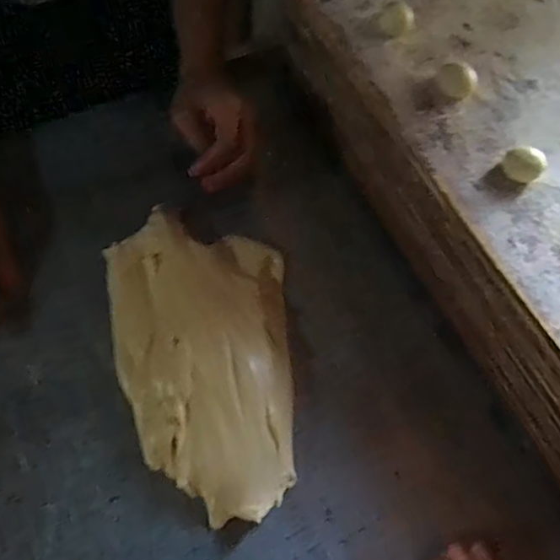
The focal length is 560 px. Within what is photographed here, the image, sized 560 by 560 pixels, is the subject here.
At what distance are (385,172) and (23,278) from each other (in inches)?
14.33

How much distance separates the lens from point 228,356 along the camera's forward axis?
1.592ft

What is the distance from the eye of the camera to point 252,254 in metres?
0.555

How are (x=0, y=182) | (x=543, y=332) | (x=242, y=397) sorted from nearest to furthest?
(x=543, y=332)
(x=242, y=397)
(x=0, y=182)

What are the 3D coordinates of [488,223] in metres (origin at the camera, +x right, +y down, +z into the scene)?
(0.170, -0.046, 0.457)

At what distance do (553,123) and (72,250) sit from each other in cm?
47.4

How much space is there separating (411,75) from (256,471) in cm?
37.9

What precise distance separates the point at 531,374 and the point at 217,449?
270mm

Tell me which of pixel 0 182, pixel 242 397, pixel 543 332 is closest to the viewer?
pixel 543 332

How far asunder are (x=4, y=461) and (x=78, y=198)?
0.264 metres

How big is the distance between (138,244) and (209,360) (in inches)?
5.47

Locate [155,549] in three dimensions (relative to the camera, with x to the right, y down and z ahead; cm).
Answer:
(-10.0, 21.7, 45.4)

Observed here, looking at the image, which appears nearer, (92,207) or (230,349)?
(230,349)

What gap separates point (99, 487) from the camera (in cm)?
47.0

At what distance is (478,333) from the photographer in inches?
20.23

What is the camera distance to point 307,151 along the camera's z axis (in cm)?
61.4

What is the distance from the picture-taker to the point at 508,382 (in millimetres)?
505

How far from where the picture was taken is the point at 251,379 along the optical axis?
482 millimetres

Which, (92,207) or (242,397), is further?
(92,207)

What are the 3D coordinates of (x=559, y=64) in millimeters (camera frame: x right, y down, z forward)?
(271, -209, 541)

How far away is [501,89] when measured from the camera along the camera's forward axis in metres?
0.515

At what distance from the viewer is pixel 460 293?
1.686 feet

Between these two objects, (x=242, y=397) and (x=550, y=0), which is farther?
(x=550, y=0)
